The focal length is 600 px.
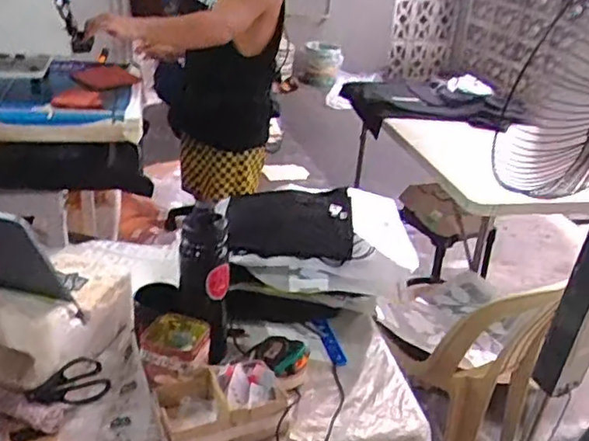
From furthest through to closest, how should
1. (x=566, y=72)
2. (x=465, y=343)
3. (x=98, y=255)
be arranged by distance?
(x=465, y=343) > (x=98, y=255) > (x=566, y=72)

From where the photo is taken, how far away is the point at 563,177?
912mm

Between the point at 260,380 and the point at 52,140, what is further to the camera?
the point at 52,140

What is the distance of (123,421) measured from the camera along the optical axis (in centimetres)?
86.8

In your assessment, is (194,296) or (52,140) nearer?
(194,296)

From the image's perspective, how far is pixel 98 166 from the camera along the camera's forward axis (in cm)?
142.6

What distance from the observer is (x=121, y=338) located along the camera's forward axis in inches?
40.98

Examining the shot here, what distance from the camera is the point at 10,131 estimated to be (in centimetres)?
128.9

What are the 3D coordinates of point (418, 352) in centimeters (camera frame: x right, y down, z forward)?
(30.8, 32.7, 149.9)

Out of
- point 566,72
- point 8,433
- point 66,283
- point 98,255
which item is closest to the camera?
point 566,72

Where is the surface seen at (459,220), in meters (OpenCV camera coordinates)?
(0.564, 0.001, 2.063)

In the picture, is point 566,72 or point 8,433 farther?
point 8,433

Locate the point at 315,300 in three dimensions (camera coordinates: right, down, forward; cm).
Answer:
(3.9, 14.5, 109.1)

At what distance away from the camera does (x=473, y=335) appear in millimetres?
1398

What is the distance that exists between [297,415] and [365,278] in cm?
28.2

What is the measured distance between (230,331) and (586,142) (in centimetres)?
65.4

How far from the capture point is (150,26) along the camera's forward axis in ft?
6.04

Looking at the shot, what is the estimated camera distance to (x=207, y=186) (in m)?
2.00

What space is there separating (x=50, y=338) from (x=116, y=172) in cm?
64.2

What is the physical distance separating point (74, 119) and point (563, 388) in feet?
3.57

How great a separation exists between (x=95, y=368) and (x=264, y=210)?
428 millimetres

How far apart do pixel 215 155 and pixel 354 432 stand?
121.5 centimetres

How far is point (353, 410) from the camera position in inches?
36.59
